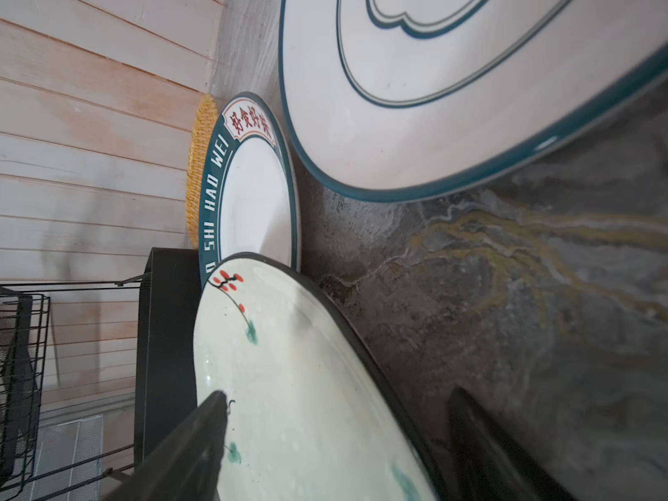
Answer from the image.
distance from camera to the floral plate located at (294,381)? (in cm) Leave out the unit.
13.2
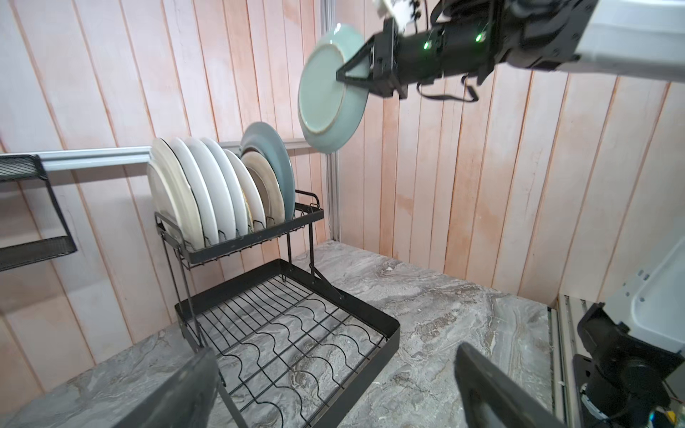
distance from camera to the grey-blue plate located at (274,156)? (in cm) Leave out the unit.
43.8
